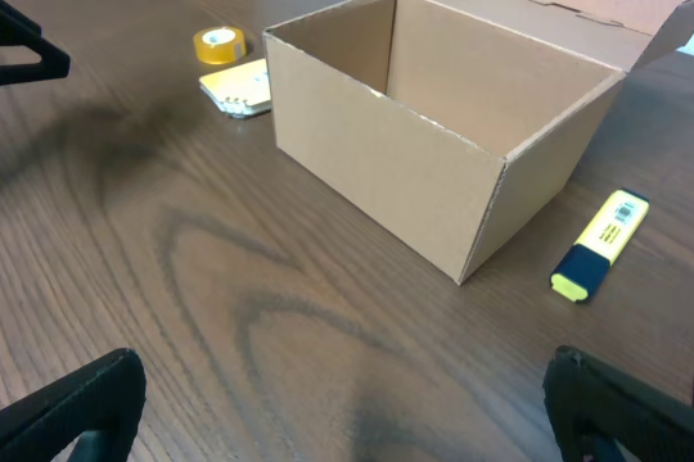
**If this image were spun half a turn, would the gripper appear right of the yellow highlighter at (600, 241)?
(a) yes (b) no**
a

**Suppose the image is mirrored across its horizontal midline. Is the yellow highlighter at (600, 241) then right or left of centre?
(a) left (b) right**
b

